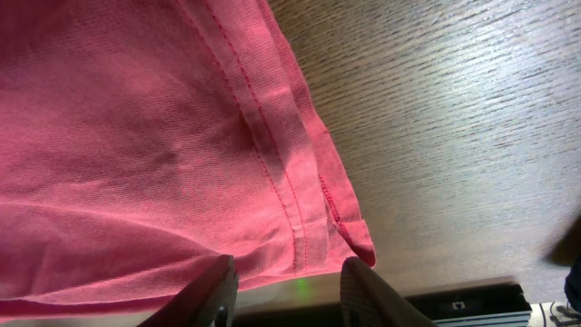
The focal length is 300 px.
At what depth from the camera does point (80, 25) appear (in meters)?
0.07

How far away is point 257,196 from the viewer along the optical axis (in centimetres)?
11.7

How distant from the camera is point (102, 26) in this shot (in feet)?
0.24

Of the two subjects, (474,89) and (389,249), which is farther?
(389,249)

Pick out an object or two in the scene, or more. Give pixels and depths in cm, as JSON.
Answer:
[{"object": "stitched hem", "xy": [300, 196], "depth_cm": 12.4}]

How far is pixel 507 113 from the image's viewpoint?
116mm

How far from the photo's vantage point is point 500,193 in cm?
15.3

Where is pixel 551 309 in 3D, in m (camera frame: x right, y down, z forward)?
(0.244, 0.136, 0.271)

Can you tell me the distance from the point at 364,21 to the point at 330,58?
0.02 meters

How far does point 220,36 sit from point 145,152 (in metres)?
0.05

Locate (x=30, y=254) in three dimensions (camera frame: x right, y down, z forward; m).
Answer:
(-0.130, 0.047, 0.147)

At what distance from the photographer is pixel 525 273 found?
0.22 metres

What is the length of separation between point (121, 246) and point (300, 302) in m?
0.19

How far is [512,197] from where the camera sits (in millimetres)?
155

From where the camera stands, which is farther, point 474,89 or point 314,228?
point 314,228

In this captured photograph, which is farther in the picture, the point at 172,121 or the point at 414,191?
the point at 414,191

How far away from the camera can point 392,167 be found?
0.14m

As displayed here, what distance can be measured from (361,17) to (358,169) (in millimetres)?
71
